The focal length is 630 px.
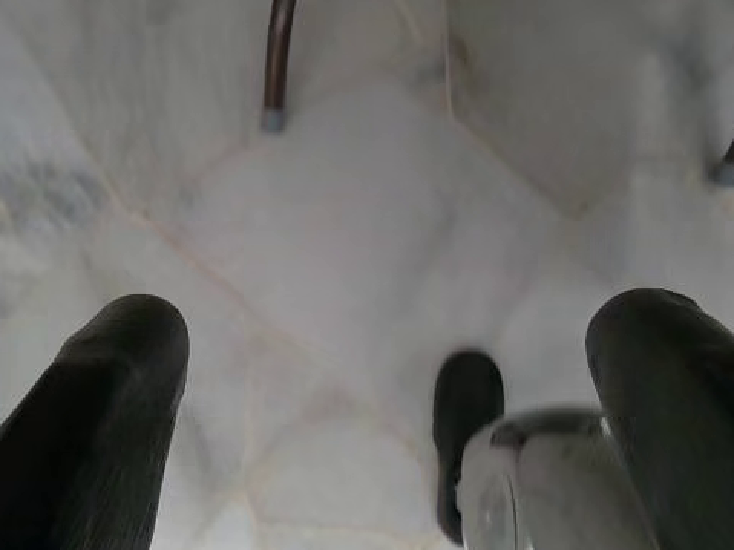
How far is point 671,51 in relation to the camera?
0.665 metres

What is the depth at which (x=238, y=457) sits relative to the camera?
61.8cm

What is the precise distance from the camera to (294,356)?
62.4 cm

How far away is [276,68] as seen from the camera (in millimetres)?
576

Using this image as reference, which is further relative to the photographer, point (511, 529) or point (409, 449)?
point (409, 449)

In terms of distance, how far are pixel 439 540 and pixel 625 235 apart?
14.21 inches

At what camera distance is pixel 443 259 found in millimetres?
630

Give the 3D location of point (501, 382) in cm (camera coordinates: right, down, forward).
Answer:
(13.3, 10.7, 61.7)

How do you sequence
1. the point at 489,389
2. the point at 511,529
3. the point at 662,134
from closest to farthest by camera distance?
the point at 511,529 → the point at 489,389 → the point at 662,134

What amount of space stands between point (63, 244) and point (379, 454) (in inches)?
15.36

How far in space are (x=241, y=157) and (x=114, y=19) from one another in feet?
0.691

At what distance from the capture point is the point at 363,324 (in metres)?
0.626

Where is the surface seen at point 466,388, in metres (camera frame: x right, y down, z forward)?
(0.094, 0.109, 0.593)

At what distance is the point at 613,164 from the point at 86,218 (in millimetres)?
548

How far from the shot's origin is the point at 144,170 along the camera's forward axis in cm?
63.5

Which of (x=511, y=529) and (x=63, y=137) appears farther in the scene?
(x=63, y=137)

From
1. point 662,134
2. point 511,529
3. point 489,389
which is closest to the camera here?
point 511,529

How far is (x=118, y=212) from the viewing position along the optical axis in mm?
632

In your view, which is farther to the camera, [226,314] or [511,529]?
[226,314]

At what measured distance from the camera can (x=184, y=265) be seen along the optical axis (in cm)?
62.9

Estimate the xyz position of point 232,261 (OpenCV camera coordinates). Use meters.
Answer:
(-0.138, -0.013, 0.629)

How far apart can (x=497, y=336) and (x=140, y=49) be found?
18.90 inches

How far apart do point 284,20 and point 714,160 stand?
1.487 feet
